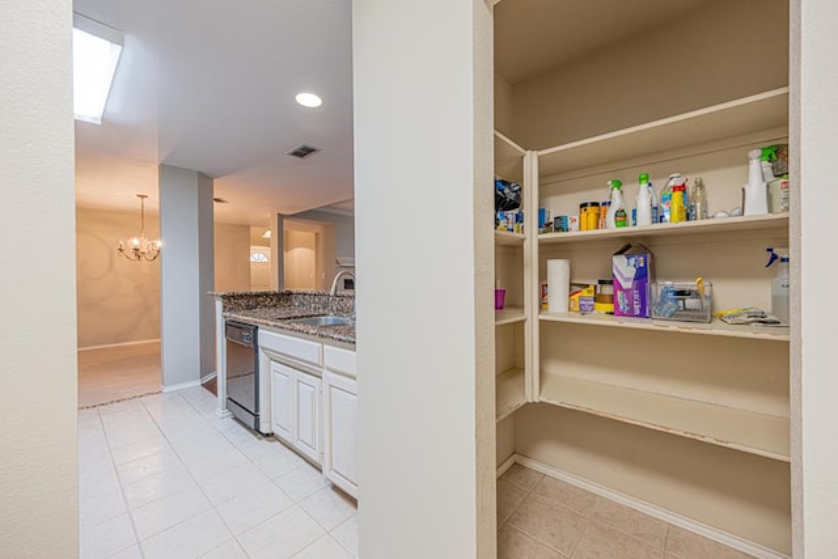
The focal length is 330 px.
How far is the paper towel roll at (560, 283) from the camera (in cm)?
168.5
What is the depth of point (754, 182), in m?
1.170
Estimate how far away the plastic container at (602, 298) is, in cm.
163.6
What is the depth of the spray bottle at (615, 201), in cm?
150.3
